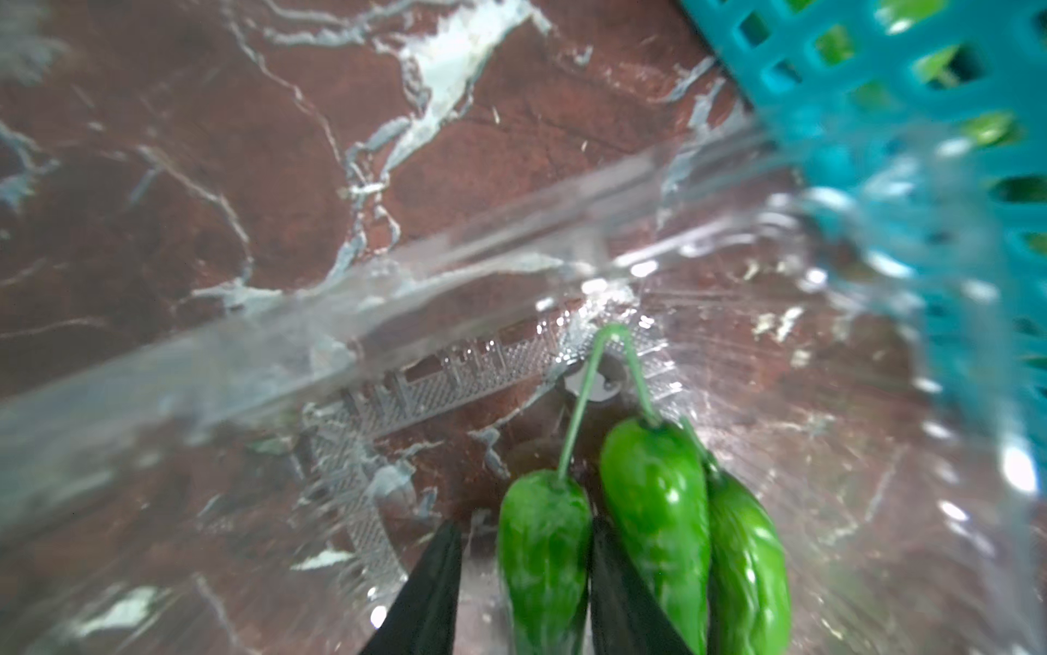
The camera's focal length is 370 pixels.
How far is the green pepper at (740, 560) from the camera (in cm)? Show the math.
Physical size ≈ 1.6 cm
Edges: (711, 561), (784, 560)
Size in pixels = √((784 − 711)² + (561 − 560)²) = 73 px
Depth = focal length × physical size / size in pixels = 370 × 1.6 / 73 = 8.1 cm
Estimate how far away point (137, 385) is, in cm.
8.8
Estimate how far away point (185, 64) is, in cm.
8.2
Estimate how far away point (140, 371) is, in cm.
8.8
